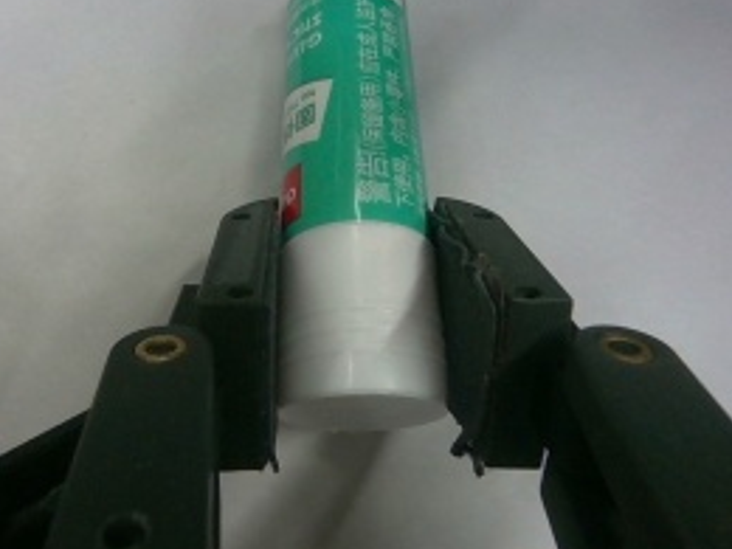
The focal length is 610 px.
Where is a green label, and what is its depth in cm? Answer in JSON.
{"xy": [350, 119], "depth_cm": 8.9}
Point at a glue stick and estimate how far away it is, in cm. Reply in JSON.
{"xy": [358, 325], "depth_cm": 7.6}
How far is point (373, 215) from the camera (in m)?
0.083
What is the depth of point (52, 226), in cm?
13.0
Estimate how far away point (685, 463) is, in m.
0.053
